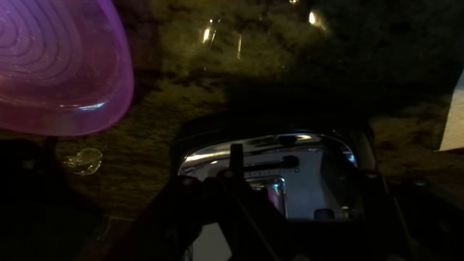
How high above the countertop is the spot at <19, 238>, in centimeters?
5.6
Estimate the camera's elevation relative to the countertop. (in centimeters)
14.2
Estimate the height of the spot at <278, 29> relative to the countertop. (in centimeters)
0.0
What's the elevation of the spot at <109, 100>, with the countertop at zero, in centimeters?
2.3
